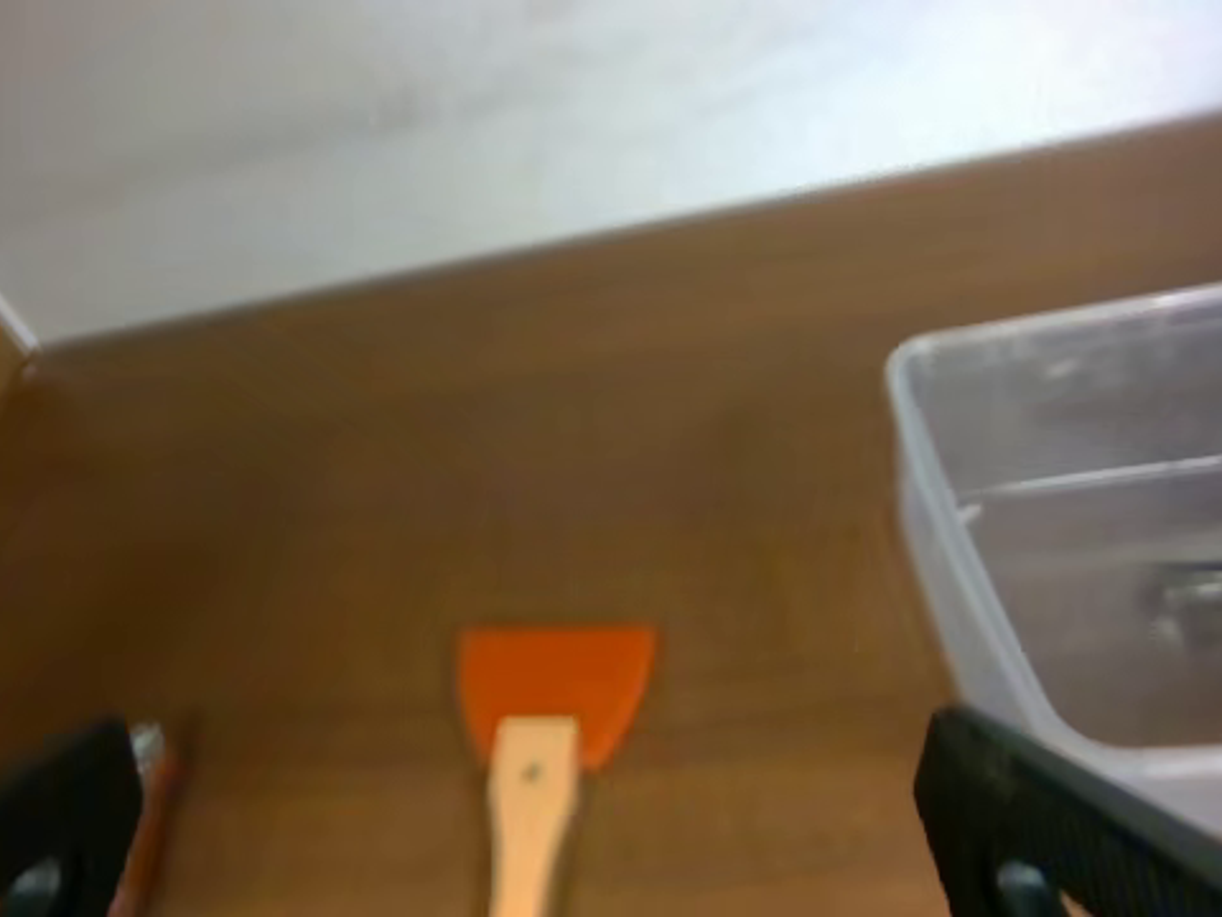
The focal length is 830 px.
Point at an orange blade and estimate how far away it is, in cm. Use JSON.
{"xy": [535, 671], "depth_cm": 38.9}
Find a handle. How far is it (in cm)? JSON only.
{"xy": [535, 742], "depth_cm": 35.2}
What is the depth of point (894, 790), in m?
0.322
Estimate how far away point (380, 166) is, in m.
0.608
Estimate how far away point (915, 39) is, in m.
0.535
